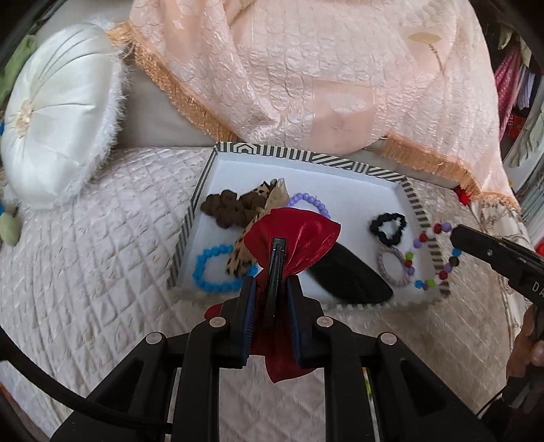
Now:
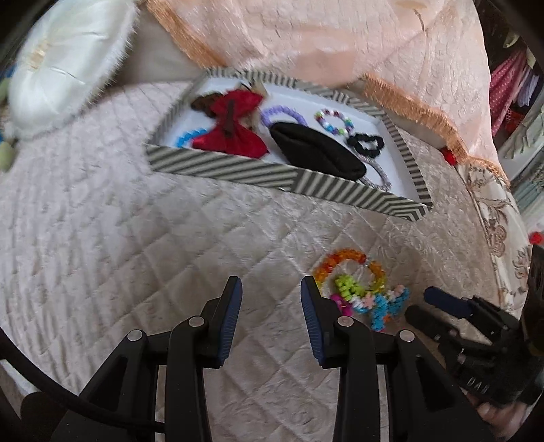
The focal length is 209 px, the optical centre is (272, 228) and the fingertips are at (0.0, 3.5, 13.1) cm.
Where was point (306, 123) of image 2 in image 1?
[329, 215]
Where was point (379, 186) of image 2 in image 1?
[400, 280]
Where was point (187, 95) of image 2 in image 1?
[198, 195]
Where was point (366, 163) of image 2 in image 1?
[389, 256]
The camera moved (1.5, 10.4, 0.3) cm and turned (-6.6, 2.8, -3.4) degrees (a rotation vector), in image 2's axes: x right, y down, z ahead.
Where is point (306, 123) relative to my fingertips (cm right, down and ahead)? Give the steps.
In image 1: (329, 215)
Lens distortion: too large to triangulate
Depth by eye ≈ 26.8 cm
Right of the camera ≈ 4.8 cm
Down from the camera ≈ -14.9 cm
Offset = (right, down, depth) - fingertips = (4.8, -14.9, 26.8) - (0.0, 3.5, 13.1) = (4.8, -18.4, 13.7) cm
Would the fingertips close on that exact spot? no
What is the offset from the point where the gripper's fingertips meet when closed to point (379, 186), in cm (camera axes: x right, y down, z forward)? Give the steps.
In image 1: (400, 280)
Lens distortion: too large to triangulate
Depth by eye ≈ 23.4 cm
Right of the camera ≈ 13.4 cm
Down from the camera ≈ -5.2 cm
Offset = (right, down, depth) - fingertips = (13.4, -5.2, 23.4) - (0.0, 3.5, 13.1) = (13.4, -8.7, 10.3) cm
Would the fingertips close on that exact spot? no
